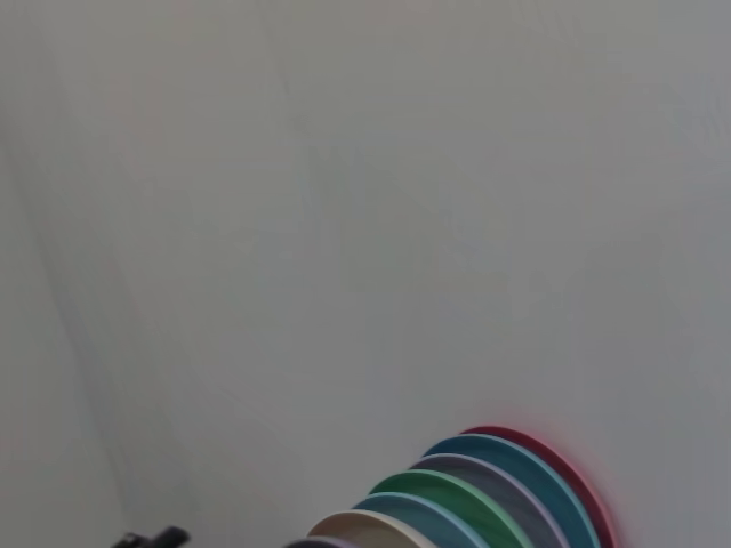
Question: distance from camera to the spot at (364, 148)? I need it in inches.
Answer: 25.6 inches

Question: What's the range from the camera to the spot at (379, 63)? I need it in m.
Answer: 0.619 metres

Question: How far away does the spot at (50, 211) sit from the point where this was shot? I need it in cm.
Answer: 111.5 centimetres

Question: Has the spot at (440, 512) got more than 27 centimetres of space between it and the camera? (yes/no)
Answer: yes

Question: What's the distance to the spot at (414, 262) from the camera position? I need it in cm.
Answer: 63.9 centimetres

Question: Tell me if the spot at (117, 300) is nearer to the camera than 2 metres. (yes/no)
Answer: yes

